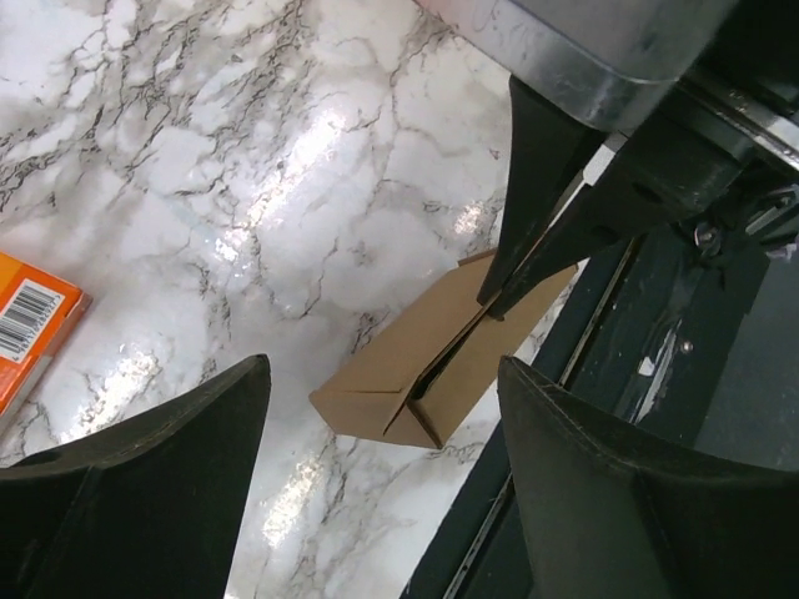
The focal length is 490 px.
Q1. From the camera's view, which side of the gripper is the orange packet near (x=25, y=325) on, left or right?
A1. left

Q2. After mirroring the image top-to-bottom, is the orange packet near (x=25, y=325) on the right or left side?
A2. left

